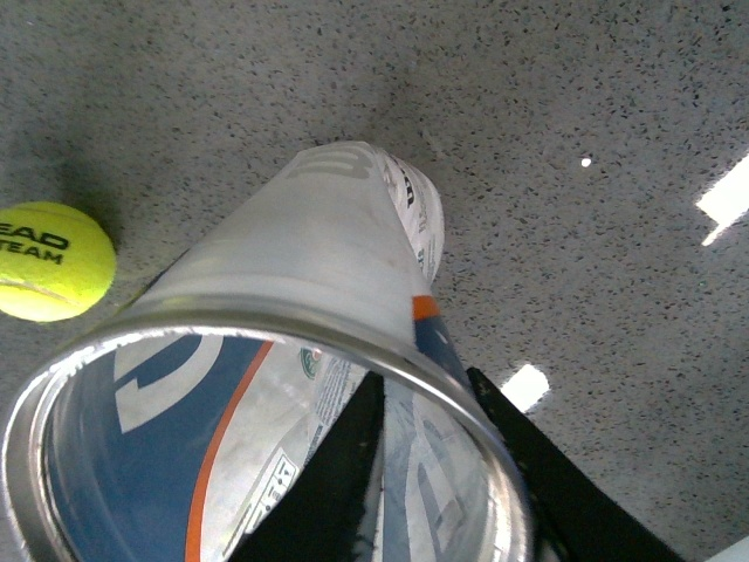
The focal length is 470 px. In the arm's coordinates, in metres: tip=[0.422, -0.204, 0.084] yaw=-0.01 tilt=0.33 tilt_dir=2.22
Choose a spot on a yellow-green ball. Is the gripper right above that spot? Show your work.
Yellow-green ball: pixel (59, 262)
Spot straight below the gripper: (449, 250)
Offset right in the image: about -0.197 m
Offset up in the image: about -0.008 m
Image right, in the arm's axes = (cos(yaw), sin(yaw)) = (cos(-0.01), sin(-0.01)) = (1.000, -0.010)
Image up, in the arm's axes = (-sin(yaw), cos(yaw)) = (0.010, 1.000)
Move = offset right * image right + offset up * image up = -0.197 * (1.000, -0.010) + (-0.008) * (0.010, 1.000) = (-0.197, -0.006) m
Target = tip + move = (0.422, -0.204) + (-0.197, -0.006) = (0.225, -0.210) m
Distance to move = sqrt((-0.197)^2 + (-0.006)^2) = 0.197 m
Lined up (within 0.02 m)? 0.197 >= 0.02, so no
